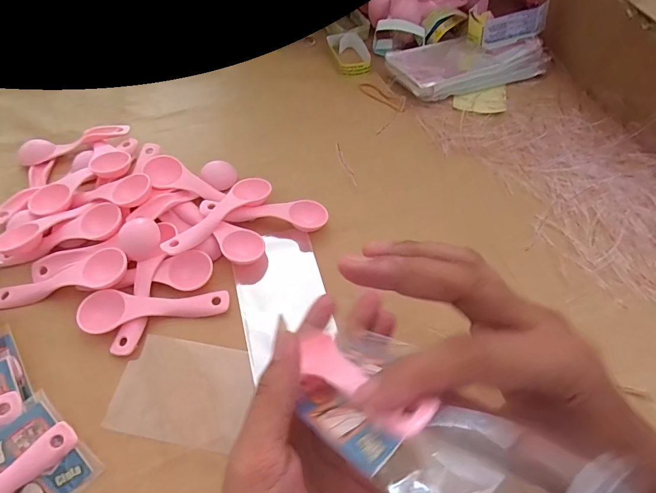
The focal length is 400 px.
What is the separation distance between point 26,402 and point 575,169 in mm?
515

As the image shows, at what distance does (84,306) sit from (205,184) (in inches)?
5.64

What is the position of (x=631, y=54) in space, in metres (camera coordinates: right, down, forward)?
(0.324, -0.205, 0.431)

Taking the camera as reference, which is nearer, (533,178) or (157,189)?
(157,189)

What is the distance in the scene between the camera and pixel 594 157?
0.425 meters

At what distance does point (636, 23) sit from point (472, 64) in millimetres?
162

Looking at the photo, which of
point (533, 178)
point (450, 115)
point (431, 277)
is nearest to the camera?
point (431, 277)

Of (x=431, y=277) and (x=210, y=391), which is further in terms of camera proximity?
(x=210, y=391)

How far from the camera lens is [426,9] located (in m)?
0.516

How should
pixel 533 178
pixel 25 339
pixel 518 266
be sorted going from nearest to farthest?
pixel 25 339 < pixel 518 266 < pixel 533 178

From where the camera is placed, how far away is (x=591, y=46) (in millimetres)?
470

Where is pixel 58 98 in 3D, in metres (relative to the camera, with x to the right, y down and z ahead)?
(-0.312, -0.171, 0.469)

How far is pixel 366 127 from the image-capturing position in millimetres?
450

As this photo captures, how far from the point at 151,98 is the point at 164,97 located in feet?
0.048

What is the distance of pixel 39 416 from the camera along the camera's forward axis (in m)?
0.269

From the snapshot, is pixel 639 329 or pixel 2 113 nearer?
pixel 639 329

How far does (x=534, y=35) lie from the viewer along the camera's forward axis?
49.4 cm

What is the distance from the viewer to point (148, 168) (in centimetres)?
37.2

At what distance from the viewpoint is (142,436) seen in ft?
0.906

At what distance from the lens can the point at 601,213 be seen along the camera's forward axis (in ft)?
1.267

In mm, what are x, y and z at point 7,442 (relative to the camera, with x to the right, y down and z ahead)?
(-208, 127, 261)

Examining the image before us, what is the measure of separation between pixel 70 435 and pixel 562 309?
38.1 cm

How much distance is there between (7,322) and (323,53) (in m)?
0.458
